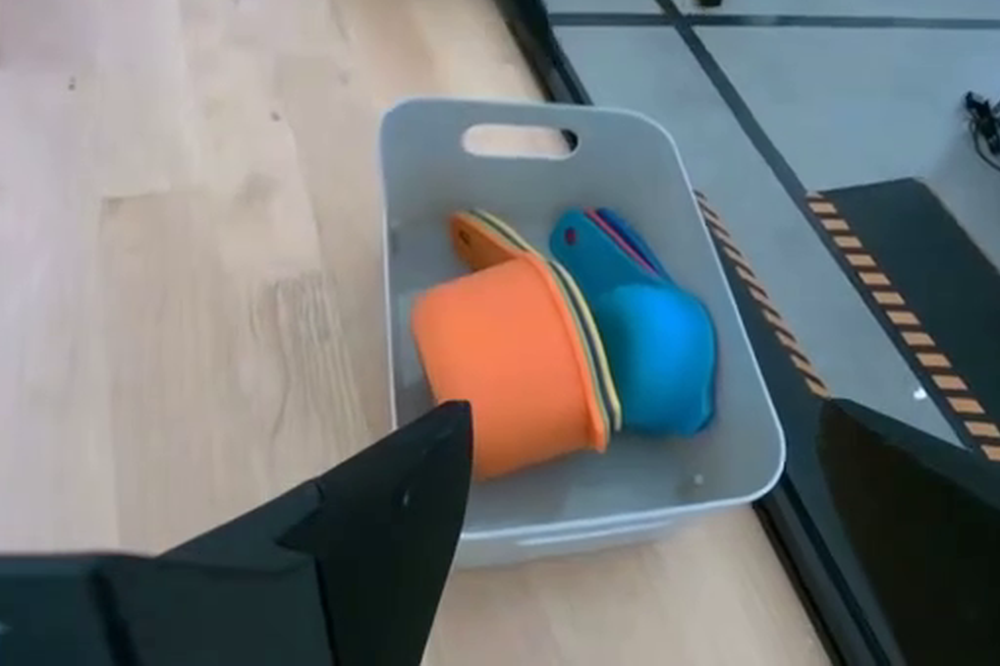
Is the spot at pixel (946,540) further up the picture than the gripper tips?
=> No
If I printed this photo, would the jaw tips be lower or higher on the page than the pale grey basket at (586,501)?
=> Higher
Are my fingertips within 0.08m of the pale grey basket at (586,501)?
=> No
